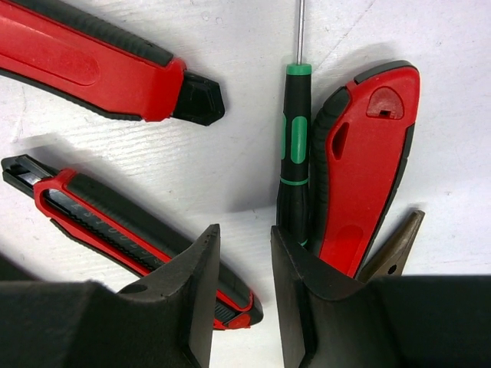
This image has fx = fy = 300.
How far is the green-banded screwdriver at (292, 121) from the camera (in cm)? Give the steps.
True span ≈ 1.1 cm
Opposite edges: (283, 121), (310, 122)
Span in the image = sqrt((310 - 283)^2 + (122 - 121)^2) = 27 px
Distance = focal length * true span / span in the image = 300 * 1.1 / 27 = 12.2 cm
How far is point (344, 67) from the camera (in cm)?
12.3
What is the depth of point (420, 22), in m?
0.115
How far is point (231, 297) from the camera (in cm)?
17.4
